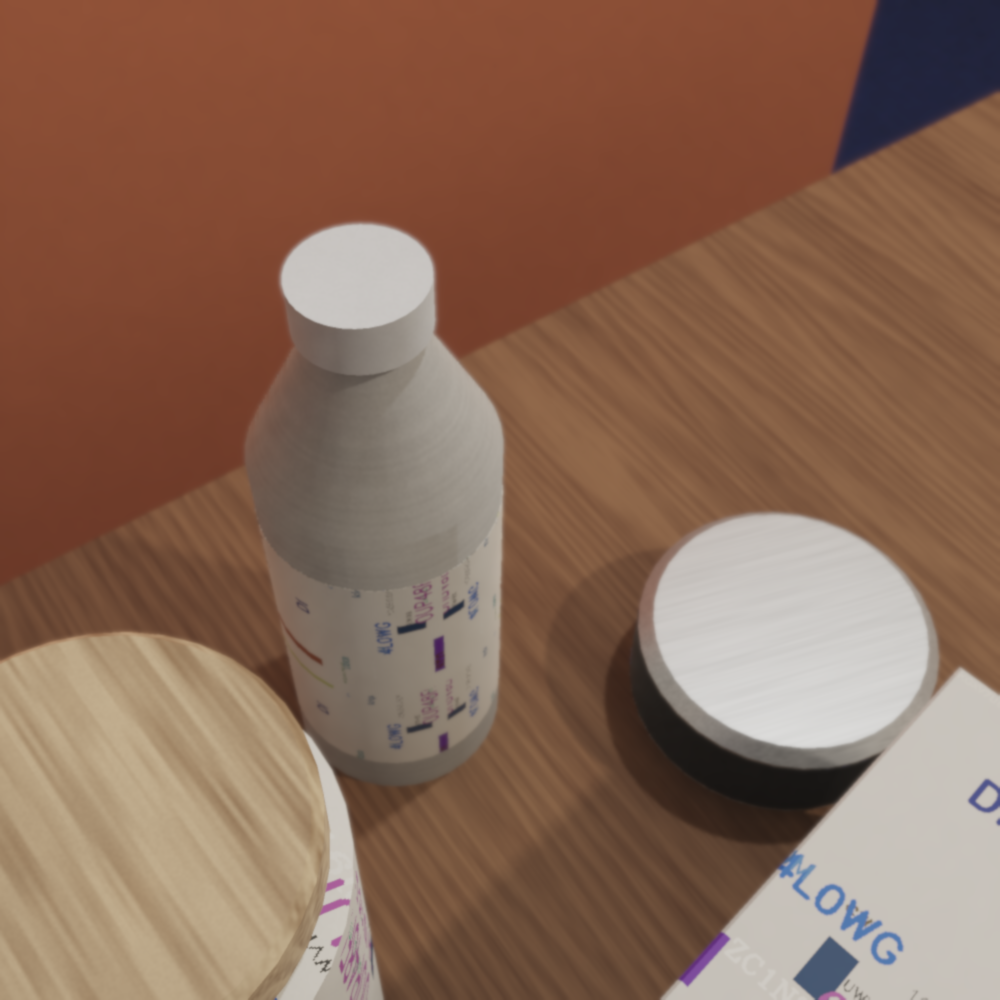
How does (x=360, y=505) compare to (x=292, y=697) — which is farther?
(x=292, y=697)

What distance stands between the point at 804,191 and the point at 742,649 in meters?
0.25

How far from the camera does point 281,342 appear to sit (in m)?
0.66

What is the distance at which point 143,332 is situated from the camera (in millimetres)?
605

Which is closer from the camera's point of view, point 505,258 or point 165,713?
point 165,713

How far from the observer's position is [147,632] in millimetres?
406

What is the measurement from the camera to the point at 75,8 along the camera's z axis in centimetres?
47.9

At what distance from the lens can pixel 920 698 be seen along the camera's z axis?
35.7cm

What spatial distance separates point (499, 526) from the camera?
1.032 ft

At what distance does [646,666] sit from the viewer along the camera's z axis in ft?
1.20

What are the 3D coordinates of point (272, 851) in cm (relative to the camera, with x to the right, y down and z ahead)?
(-3.7, 5.7, 21.3)

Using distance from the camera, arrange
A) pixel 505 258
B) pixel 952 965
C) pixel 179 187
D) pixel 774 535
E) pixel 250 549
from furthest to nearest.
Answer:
pixel 505 258, pixel 179 187, pixel 250 549, pixel 774 535, pixel 952 965

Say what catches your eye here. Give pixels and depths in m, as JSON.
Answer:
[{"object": "bottle", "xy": [380, 513], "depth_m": 0.278}]

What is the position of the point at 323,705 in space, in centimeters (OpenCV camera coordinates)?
(-4.7, 5.5, 34.9)

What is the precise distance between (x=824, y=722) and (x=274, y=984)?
0.19 metres

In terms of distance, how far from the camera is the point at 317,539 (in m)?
0.28

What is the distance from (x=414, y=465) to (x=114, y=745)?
8.6 centimetres

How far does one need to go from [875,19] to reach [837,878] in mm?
2255
